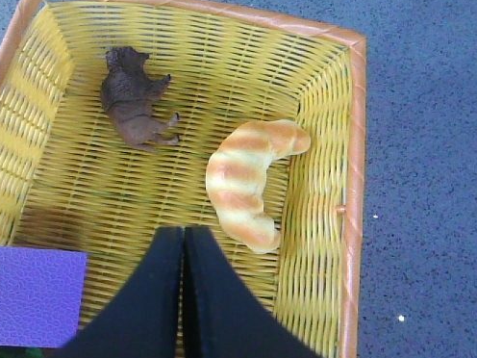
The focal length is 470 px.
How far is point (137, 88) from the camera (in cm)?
39.5
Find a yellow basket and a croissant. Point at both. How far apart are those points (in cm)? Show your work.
Yellow basket: at (45, 176), depth ≈ 39.5 cm
Croissant: at (236, 178), depth ≈ 36.5 cm
Offset in the image plane ≈ 15.5 cm
Depth offset = 39.5 - 36.5 = 3.0 cm
Total distance = sqrt(offset in the image plane^2 + depth offset^2) = sqrt(15.5^2 + 3.0^2) = 15.8 cm
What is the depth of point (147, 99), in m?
0.40
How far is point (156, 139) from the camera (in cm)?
40.1
